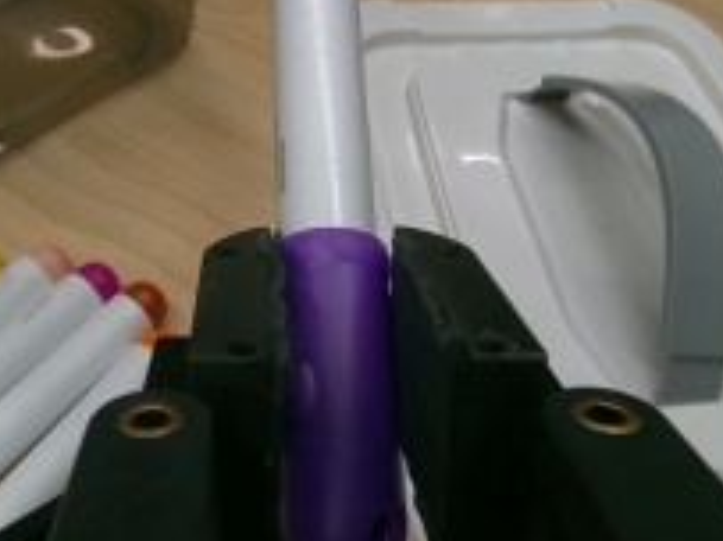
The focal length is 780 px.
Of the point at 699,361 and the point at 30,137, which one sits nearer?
the point at 699,361

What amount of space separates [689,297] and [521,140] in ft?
0.283

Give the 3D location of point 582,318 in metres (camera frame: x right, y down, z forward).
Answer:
(0.063, 0.014, 0.236)

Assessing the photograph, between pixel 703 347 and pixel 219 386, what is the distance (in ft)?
0.593

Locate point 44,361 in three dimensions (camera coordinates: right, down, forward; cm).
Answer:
(-8.5, 2.4, 20.0)

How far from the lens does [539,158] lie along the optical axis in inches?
10.73

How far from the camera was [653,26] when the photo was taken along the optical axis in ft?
1.052

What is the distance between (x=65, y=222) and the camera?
0.240 meters

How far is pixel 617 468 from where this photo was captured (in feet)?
0.210

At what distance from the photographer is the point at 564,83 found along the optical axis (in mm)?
263

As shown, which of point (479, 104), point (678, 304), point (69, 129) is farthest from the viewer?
point (479, 104)

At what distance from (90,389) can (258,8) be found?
182mm

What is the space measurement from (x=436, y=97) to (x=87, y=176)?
0.127 m

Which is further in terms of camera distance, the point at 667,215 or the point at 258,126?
the point at 258,126

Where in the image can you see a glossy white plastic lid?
(657,254)

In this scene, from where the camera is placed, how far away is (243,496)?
0.072 meters

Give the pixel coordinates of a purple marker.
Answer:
(322, 147)

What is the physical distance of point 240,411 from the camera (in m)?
0.070

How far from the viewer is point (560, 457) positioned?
0.067m
